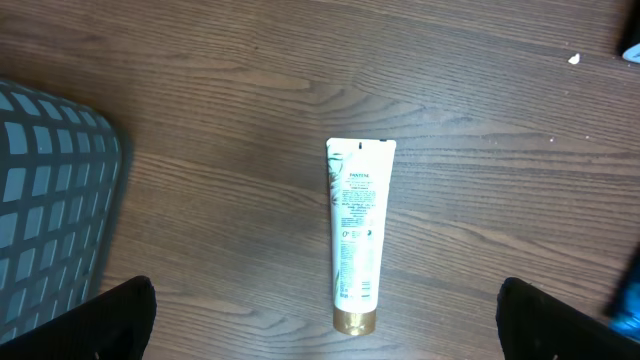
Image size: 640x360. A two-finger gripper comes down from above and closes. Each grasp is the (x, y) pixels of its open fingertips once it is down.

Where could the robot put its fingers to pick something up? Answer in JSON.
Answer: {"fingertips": [[323, 231], [390, 235]]}

